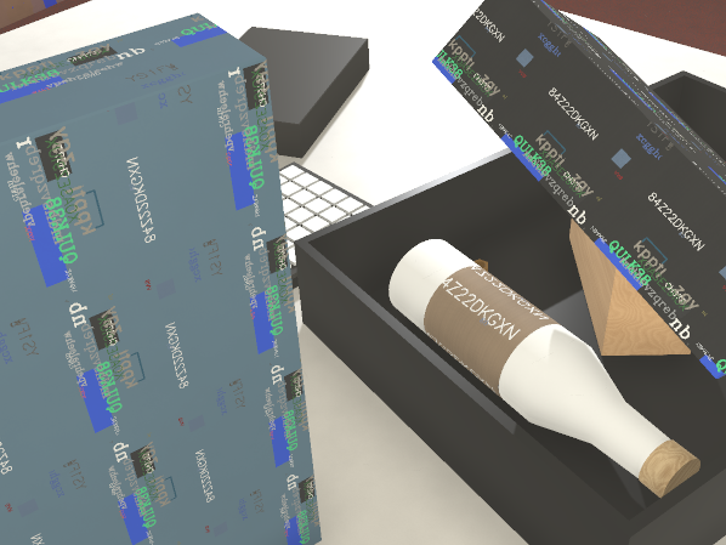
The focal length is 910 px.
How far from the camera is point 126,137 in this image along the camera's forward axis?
322 millimetres

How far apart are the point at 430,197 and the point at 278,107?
0.247m

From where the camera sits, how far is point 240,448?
44.2 cm

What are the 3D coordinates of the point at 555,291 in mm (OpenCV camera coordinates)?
(144, 15, 686)

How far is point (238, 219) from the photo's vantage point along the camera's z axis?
0.370 meters

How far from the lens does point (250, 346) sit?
41.1cm

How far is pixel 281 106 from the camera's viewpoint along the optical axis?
86.4 centimetres

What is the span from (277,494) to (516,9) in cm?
28.3

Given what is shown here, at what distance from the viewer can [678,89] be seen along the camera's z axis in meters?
0.799

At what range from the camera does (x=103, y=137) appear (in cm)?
31.6

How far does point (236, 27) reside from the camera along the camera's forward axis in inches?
43.54

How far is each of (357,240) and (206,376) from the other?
0.883 ft

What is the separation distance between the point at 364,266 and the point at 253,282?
0.286 meters

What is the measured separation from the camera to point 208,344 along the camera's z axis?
39.5cm

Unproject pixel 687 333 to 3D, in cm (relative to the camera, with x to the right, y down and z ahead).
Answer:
(15.3, 2.9, 43.3)

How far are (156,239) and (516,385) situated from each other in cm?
28.2

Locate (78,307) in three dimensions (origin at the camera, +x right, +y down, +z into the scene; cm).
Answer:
(-10.9, 1.3, 34.6)
